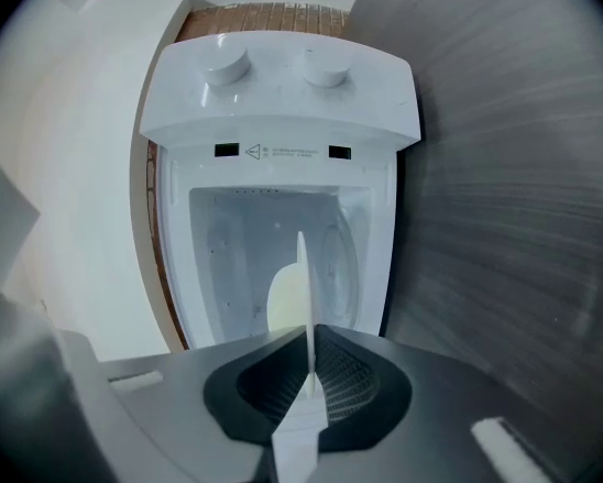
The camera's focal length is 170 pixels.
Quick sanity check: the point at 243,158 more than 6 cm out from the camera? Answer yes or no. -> Yes
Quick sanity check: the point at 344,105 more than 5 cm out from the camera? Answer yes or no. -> Yes
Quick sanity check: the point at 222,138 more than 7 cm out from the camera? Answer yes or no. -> Yes
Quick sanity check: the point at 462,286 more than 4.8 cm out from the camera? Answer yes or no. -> Yes
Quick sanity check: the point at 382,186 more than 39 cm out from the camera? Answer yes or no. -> No
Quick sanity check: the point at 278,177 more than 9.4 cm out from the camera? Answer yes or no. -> Yes
